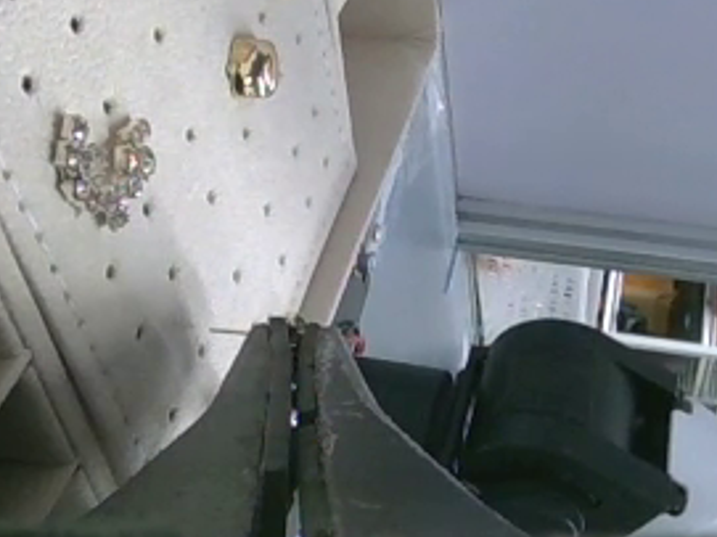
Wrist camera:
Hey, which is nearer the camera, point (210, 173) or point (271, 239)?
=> point (210, 173)
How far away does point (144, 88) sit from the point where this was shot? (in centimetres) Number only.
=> 13.4
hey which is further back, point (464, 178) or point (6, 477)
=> point (464, 178)
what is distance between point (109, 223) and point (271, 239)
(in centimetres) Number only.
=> 5.8
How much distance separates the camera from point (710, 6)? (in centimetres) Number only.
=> 61.3
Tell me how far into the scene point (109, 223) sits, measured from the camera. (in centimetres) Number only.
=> 12.5
